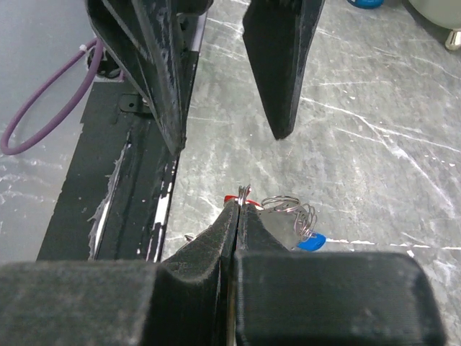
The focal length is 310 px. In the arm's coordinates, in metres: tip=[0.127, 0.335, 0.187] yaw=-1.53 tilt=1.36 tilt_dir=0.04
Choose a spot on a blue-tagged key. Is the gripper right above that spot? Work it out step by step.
Blue-tagged key: at (315, 241)
Spot straight below the gripper: (243, 276)
Offset right in the picture ~ 0.071 m
Offset up in the picture ~ 0.033 m
Picture right, in the arm's axes = (cos(yaw), sin(yaw)) = (cos(-1.53), sin(-1.53)) = (0.041, -0.999)
Picture up, in the arm's axes = (-sin(yaw), cos(yaw)) = (0.999, 0.041)
Move = offset right * picture right + offset up * picture up = 0.071 * (0.041, -0.999) + 0.033 * (0.999, 0.041) = (0.036, -0.070) m
Target = tip + move = (0.127, 0.335) + (0.036, -0.070) = (0.163, 0.265) m
Length of the move = sqrt(0.036**2 + (-0.070)**2) = 0.079 m
Lined up (within 0.02 m)? 0.079 >= 0.02, so no
